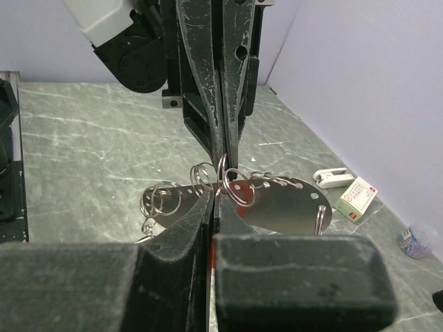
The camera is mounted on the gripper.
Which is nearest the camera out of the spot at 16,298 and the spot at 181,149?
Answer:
spot at 16,298
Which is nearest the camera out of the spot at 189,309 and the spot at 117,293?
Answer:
spot at 117,293
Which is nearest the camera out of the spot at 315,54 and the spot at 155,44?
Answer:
spot at 155,44
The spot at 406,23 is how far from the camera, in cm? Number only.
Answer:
59
